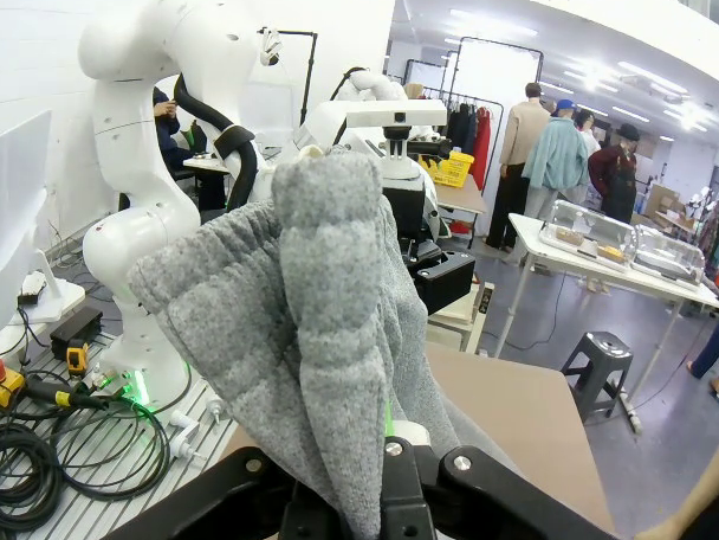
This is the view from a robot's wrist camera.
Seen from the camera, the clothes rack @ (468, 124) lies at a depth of three hundred ninety-two centimetres.
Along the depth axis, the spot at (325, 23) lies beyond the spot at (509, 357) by one hundred ten centimetres.
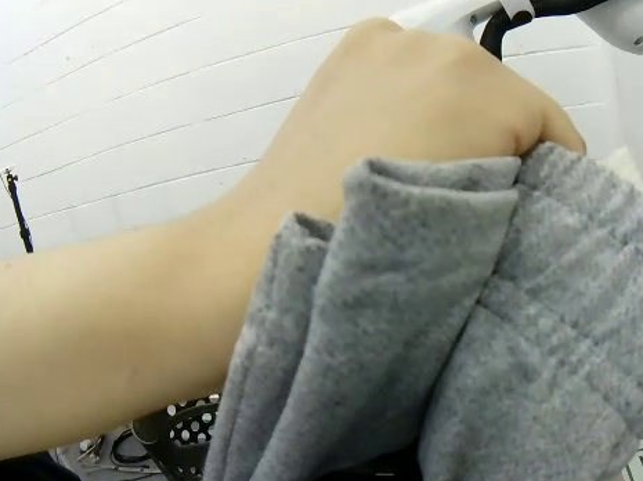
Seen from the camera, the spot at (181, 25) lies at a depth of one hundred seventy-six centimetres.
